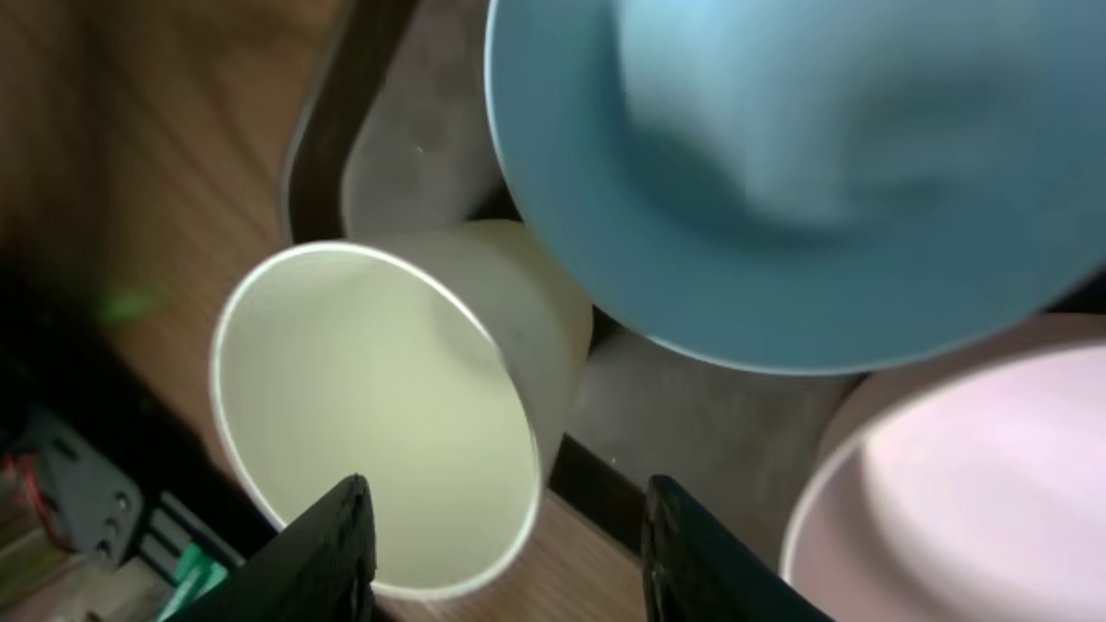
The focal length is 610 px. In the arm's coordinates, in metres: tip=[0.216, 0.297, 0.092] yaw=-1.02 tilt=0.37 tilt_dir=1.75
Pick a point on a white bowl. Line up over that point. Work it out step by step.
White bowl: at (975, 497)
Where the gripper would land: (536, 465)
Gap right in the picture: about 0.100 m
Gap up in the picture: about -0.033 m
Picture right, in the arm's axes = (cos(yaw), sin(yaw)) = (cos(-1.02), sin(-1.02)) = (0.523, -0.852)
Picture up, in the arm's axes = (-sin(yaw), cos(yaw)) = (0.852, 0.523)
Move = gap right * picture right + gap up * picture up = 0.100 * (0.523, -0.852) + (-0.033) * (0.852, 0.523) = (0.024, -0.102) m
Goal = tip + move = (0.216, 0.297) + (0.024, -0.102) = (0.240, 0.195) m
Distance to move = sqrt(0.024^2 + (-0.102)^2) = 0.105 m
Lined up before the move (within 0.02 m)? 0.105 >= 0.02, so no
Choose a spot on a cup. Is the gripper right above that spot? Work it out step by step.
Cup: at (375, 413)
Where the gripper would land: (536, 465)
Gap right in the picture: about -0.056 m
Gap up in the picture: about -0.016 m, ignoring height (the point only appears above the landing spot because of the viewpoint)
Picture right, in the arm's axes = (cos(yaw), sin(yaw)) = (cos(-1.02), sin(-1.02)) = (0.523, -0.852)
Picture up, in the arm's axes = (-sin(yaw), cos(yaw)) = (0.852, 0.523)
Move = gap right * picture right + gap up * picture up = -0.056 * (0.523, -0.852) + (-0.016) * (0.852, 0.523) = (-0.043, 0.039) m
Goal = tip + move = (0.216, 0.297) + (-0.043, 0.039) = (0.173, 0.336) m
Distance to move = sqrt((-0.043)^2 + 0.039^2) = 0.058 m
Lined up (within 0.02 m)? 0.058 >= 0.02, so no
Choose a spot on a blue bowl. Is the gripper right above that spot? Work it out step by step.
Blue bowl: at (807, 160)
Where the gripper would land: (536, 465)
Gap right in the picture: about 0.046 m
Gap up in the picture: about 0.053 m
Picture right, in the arm's axes = (cos(yaw), sin(yaw)) = (cos(-1.02), sin(-1.02)) = (0.523, -0.852)
Picture up, in the arm's axes = (-sin(yaw), cos(yaw)) = (0.852, 0.523)
Move = gap right * picture right + gap up * picture up = 0.046 * (0.523, -0.852) + 0.053 * (0.852, 0.523) = (0.069, -0.011) m
Goal = tip + move = (0.216, 0.297) + (0.069, -0.011) = (0.285, 0.286) m
Distance to move = sqrt(0.069^2 + (-0.011)^2) = 0.070 m
Lined up (within 0.02 m)? 0.070 >= 0.02, so no
